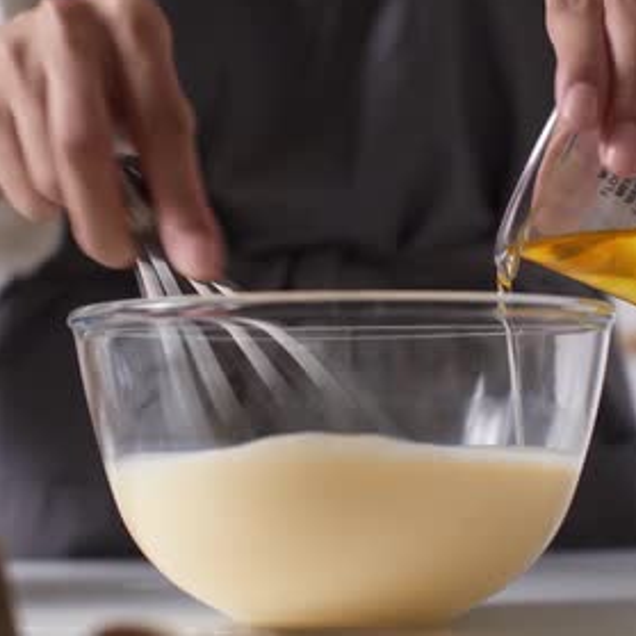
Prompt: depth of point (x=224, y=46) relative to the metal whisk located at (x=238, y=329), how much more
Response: Point (x=224, y=46) sits deeper in the scene than the metal whisk located at (x=238, y=329), by 49.9 centimeters.

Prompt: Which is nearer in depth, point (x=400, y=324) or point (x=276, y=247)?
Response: Of point (x=400, y=324) and point (x=276, y=247), the camera is closer to point (x=400, y=324).

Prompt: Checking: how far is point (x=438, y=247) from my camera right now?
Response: Along the camera's viewing axis, point (x=438, y=247) is 122.0 centimeters out.

